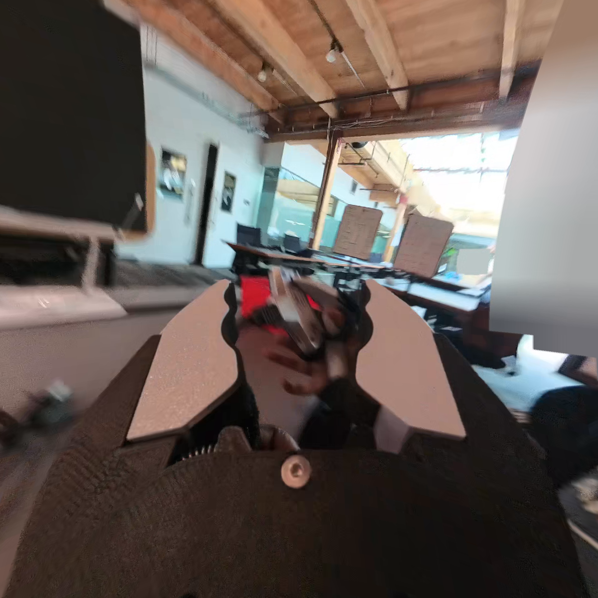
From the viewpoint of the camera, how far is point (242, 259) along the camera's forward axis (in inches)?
110.67

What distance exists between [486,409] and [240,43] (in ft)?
16.965

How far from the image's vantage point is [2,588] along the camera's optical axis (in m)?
0.135

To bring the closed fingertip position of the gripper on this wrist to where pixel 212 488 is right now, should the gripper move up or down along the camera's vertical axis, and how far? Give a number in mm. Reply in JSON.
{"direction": "down", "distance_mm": 45}

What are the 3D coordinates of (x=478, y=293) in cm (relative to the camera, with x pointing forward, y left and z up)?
(240.0, -172.0, 4.9)

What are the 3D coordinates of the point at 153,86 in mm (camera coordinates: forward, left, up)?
(3861, 2236, 3271)

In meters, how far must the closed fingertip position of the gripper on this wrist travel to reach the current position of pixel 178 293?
0.681

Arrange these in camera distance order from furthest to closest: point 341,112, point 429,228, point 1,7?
point 341,112
point 429,228
point 1,7

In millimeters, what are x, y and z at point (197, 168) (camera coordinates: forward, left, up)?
(4756, 1916, 2465)

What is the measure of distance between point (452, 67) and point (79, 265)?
15.423ft

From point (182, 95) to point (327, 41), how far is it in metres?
2.502

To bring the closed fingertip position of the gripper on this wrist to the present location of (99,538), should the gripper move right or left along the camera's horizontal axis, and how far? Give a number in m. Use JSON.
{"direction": "left", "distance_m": 0.032}

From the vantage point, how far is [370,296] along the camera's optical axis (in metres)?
0.109

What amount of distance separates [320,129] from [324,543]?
5792 millimetres

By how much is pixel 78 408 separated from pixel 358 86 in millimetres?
5244

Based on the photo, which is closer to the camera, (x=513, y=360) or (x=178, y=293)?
(x=178, y=293)

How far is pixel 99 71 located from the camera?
1.537 feet

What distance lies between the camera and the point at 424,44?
2.988 meters

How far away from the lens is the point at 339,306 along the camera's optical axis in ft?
0.951

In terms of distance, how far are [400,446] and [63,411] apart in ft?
1.092

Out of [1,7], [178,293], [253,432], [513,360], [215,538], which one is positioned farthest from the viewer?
[513,360]

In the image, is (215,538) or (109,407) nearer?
(215,538)

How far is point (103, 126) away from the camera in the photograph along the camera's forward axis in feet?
1.550

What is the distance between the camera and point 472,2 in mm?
2410

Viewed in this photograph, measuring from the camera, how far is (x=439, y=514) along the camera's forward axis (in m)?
0.044

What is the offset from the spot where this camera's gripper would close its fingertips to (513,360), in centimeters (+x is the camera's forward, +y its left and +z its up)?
(156.4, -146.0, -42.6)

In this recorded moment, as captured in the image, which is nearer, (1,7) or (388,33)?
(1,7)
